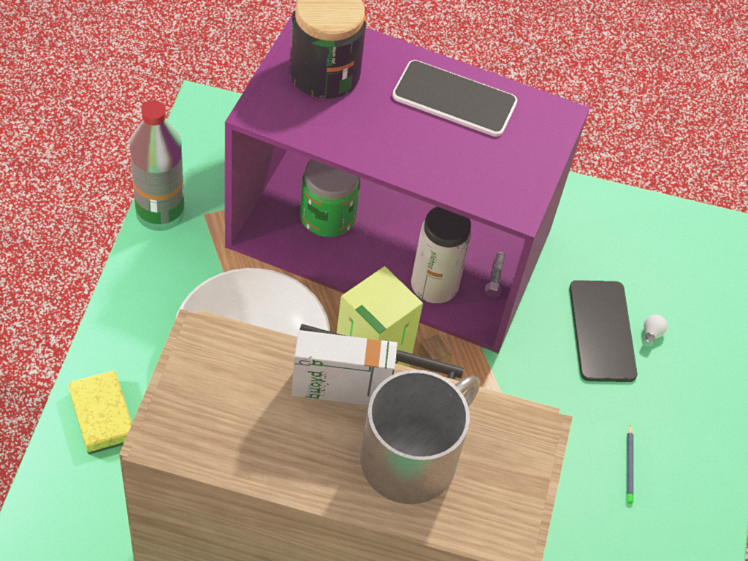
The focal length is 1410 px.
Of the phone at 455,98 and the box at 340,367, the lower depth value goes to the box.
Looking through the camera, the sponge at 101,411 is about 1.72 m away.
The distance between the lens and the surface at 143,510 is 1.34 m.
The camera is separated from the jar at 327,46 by 1.64 m.
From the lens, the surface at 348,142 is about 1.68 m away.
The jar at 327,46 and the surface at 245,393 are 0.51 m apart.
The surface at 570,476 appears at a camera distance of 1.75 m.
